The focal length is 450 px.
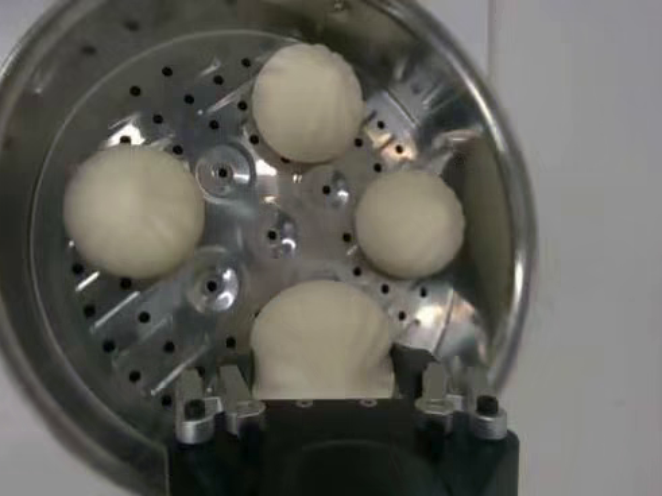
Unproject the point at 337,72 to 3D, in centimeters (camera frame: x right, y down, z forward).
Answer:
(0.4, -10.7, 27.4)

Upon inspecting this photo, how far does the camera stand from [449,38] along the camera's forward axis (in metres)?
0.279

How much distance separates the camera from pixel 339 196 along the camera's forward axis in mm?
307

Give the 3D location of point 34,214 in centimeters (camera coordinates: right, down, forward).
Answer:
(-16.4, -1.8, 23.6)

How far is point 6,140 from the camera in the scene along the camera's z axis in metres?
0.190

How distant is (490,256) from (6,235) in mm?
264

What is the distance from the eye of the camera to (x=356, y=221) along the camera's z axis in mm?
299

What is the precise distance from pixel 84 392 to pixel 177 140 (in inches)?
6.15

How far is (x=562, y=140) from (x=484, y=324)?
0.300 meters

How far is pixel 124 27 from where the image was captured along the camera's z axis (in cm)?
24.7

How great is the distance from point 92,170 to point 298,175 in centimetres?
12.8

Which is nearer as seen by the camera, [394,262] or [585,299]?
[394,262]

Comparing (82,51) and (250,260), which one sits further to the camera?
(250,260)

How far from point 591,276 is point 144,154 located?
409 millimetres

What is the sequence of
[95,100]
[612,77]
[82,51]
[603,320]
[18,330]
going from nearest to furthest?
[18,330]
[82,51]
[95,100]
[603,320]
[612,77]

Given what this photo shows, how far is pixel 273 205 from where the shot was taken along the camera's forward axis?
0.291 m

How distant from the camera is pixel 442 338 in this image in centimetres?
29.9

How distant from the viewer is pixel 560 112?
491 mm

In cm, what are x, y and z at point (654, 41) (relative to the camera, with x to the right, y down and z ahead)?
(34.1, -21.9, 49.2)

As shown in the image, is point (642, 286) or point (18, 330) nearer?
point (18, 330)

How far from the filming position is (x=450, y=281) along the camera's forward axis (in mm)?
308

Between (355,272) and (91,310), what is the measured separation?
16.5cm

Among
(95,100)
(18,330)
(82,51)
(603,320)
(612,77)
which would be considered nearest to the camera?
(18,330)
